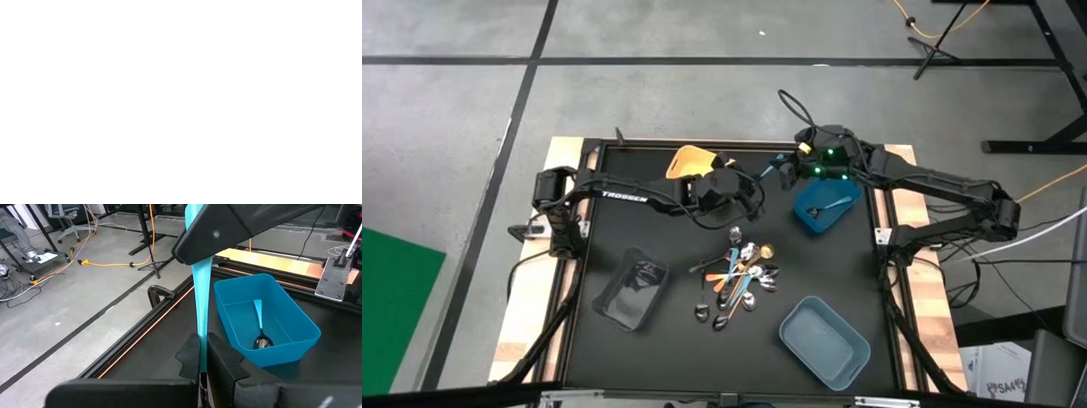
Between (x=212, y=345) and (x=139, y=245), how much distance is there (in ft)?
10.42

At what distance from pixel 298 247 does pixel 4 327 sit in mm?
3493

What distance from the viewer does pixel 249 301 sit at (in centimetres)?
43.5

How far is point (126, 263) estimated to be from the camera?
2.62 metres

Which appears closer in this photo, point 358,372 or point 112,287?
point 358,372

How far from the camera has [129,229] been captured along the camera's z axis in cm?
369.0

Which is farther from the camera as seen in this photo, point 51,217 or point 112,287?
point 51,217

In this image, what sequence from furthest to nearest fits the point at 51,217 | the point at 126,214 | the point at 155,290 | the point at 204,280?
the point at 126,214
the point at 51,217
the point at 155,290
the point at 204,280

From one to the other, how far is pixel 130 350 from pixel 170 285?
1.70 meters

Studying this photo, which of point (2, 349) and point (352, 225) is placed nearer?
point (2, 349)

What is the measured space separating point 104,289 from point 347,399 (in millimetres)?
2339

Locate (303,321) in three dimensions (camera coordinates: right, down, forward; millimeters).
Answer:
(200, 25, 304)

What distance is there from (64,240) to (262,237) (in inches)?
140.85

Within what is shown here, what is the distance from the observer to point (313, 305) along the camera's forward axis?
0.40 metres

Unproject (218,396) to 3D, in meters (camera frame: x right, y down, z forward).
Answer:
(0.015, 0.037, 0.077)

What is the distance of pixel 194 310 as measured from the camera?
1.437 ft

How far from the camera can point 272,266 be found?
1.716ft

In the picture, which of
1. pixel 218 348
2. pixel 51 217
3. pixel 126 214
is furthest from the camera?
pixel 126 214

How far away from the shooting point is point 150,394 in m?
0.04

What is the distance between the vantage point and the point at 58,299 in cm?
214.9

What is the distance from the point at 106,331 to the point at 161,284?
788 millimetres

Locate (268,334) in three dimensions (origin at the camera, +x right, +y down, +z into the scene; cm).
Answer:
(16.9, 5.5, 35.8)

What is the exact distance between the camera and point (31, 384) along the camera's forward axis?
1.34 meters
